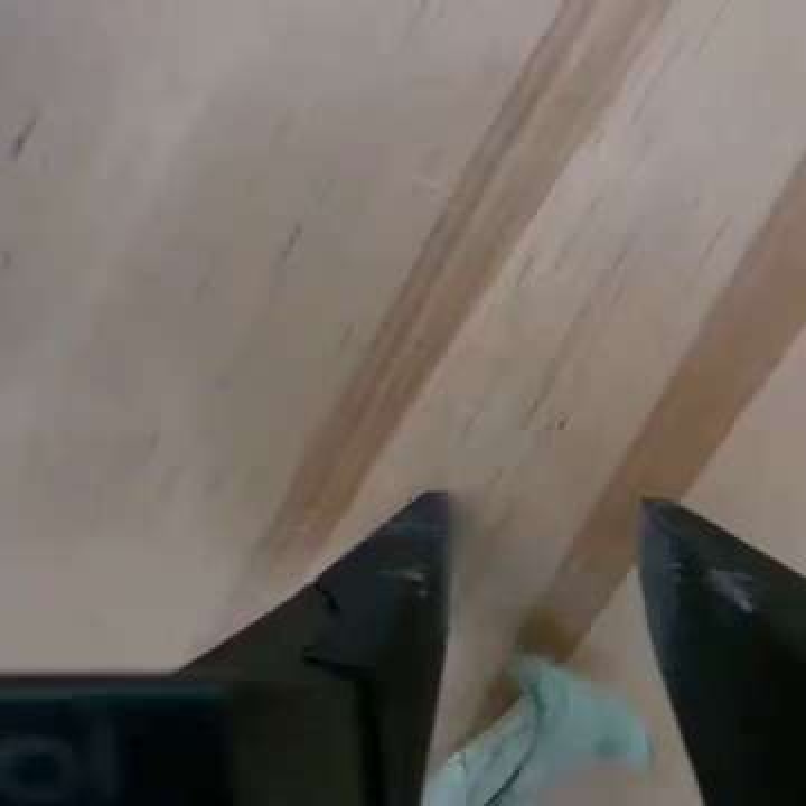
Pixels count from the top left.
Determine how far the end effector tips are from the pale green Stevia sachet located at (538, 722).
Right now, the pale green Stevia sachet located at (538, 722) is 3.8cm from the gripper tips.

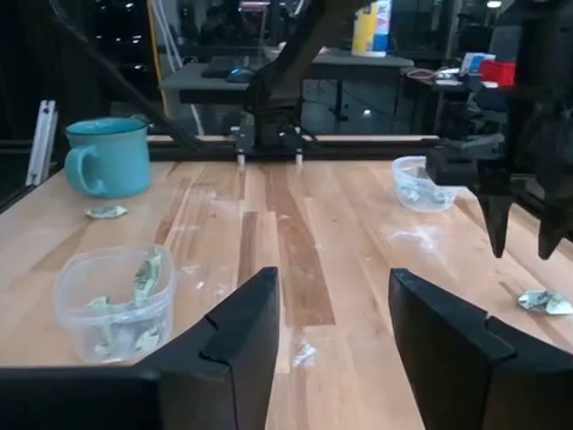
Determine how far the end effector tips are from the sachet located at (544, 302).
Right now, the sachet located at (544, 302) is 34.2cm from the gripper tips.

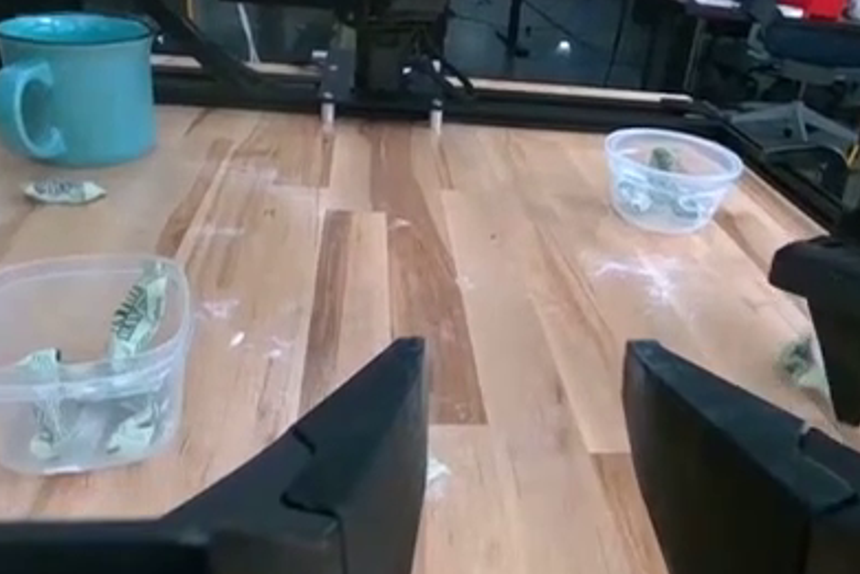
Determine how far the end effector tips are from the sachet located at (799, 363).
Right now, the sachet located at (799, 363) is 35.4cm from the gripper tips.

